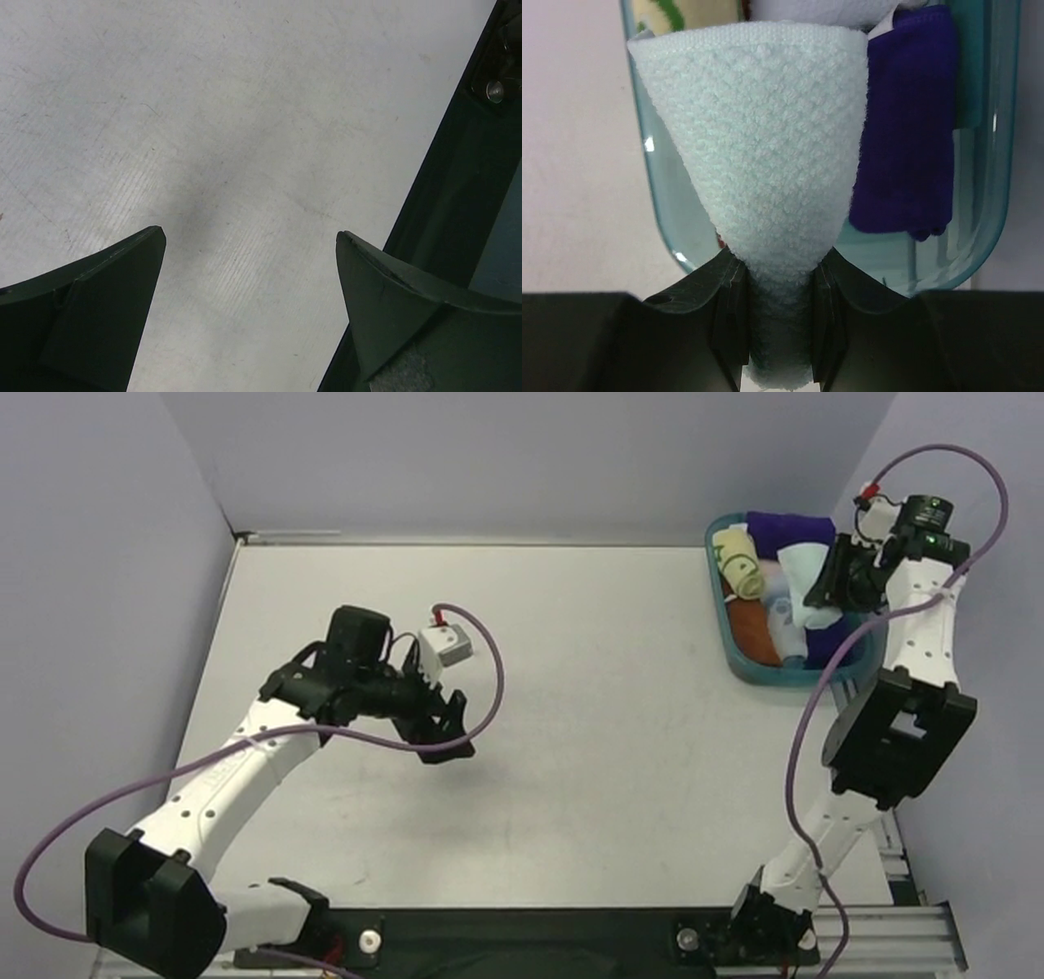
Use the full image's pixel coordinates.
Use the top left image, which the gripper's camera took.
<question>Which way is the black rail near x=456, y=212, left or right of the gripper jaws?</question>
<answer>right</answer>
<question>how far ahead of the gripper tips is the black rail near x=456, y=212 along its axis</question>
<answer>6.3 inches</answer>
